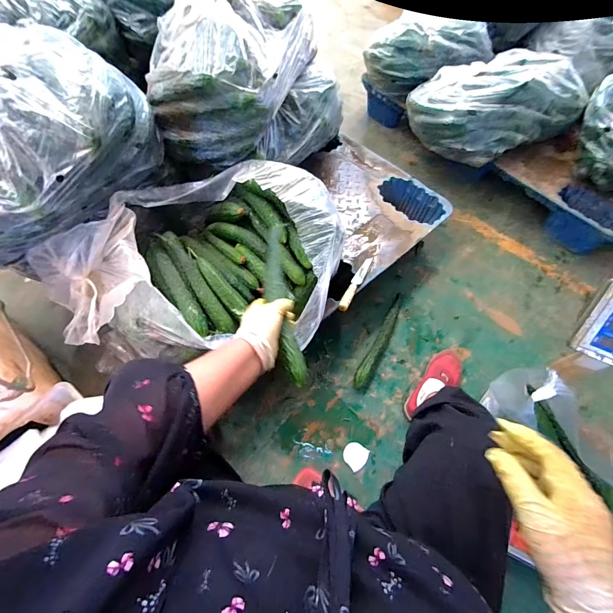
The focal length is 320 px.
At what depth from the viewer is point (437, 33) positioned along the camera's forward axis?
1187mm

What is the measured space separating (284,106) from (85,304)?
725mm

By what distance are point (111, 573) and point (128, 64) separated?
123.3 cm

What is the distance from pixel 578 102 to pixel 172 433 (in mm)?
1509

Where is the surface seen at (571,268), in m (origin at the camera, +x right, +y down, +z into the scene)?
(0.975, -0.139, 1.173)

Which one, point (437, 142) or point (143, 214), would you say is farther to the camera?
point (437, 142)

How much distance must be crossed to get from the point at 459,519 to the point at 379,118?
5.217 feet

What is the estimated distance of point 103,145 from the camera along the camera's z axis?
0.607m

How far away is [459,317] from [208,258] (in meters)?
0.783

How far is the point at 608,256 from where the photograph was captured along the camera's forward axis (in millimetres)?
1136

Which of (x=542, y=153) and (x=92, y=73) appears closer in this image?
(x=92, y=73)

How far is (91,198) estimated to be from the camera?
0.661 metres

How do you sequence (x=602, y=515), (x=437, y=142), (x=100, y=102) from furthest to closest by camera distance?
1. (x=437, y=142)
2. (x=100, y=102)
3. (x=602, y=515)

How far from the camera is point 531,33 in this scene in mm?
1277

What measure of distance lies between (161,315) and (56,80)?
0.452 m

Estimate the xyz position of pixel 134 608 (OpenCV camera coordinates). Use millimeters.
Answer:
(-85, 150, 158)

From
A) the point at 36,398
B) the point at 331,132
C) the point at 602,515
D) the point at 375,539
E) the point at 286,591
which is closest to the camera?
the point at 286,591

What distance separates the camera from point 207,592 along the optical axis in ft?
0.570

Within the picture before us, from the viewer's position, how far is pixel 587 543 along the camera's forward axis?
0.828 ft

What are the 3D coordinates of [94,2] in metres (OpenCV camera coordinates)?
(-0.550, -0.789, 0.827)

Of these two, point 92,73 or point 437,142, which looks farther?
point 437,142

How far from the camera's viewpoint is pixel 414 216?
3.704ft

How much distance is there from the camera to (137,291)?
2.088 ft
